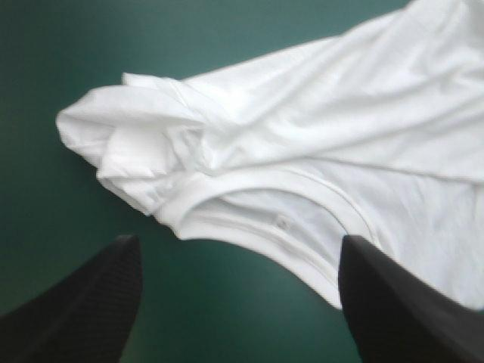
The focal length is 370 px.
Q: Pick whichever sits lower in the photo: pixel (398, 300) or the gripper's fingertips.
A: Pixel (398, 300) is lower in the photo.
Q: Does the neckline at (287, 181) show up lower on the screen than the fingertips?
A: No.
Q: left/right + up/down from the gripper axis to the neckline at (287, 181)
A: Go 4.3 centimetres right and 6.1 centimetres down.
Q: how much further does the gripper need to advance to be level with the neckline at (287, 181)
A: 20.3 centimetres or so.
